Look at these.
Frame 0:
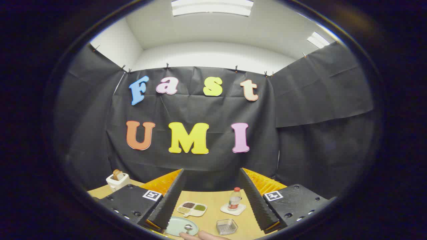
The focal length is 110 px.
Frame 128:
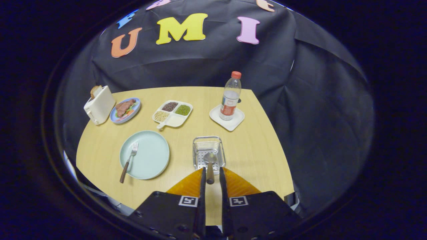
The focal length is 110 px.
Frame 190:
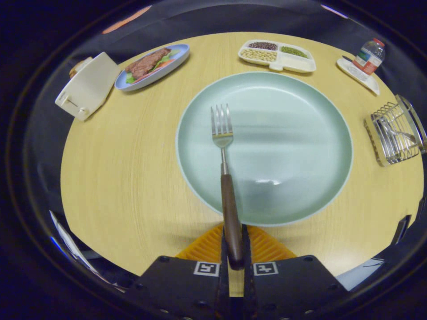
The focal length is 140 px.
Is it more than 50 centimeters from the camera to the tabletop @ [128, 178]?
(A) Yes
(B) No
(B) No
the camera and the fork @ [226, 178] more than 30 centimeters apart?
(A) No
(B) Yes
(A) No
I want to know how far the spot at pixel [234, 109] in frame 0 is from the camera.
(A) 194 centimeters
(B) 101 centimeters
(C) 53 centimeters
(B) 101 centimeters
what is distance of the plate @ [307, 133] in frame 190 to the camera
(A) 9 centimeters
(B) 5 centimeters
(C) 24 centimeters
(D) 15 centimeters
(D) 15 centimeters
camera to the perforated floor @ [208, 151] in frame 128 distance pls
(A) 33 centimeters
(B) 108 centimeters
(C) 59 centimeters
(A) 33 centimeters
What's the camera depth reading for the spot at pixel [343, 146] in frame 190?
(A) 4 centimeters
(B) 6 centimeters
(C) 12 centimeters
(C) 12 centimeters
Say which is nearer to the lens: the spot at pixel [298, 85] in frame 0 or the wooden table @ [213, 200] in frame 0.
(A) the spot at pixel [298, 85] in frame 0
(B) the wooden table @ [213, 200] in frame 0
(B) the wooden table @ [213, 200] in frame 0
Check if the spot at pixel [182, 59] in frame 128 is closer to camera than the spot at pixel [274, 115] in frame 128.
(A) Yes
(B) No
(A) Yes
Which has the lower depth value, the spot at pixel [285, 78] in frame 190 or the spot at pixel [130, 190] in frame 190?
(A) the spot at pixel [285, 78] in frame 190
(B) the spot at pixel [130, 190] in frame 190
(A) the spot at pixel [285, 78] in frame 190
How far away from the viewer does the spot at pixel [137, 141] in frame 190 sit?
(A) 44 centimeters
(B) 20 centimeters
(B) 20 centimeters
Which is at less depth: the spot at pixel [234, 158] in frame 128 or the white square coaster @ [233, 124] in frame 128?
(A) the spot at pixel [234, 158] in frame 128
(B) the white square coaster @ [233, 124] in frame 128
(A) the spot at pixel [234, 158] in frame 128
